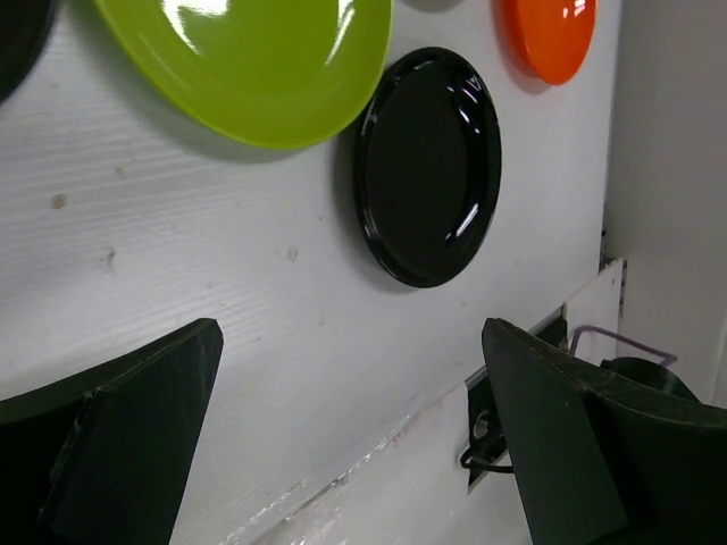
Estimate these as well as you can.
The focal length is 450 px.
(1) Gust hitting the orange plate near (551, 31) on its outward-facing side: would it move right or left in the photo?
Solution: Left.
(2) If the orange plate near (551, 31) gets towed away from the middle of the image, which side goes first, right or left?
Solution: Right.
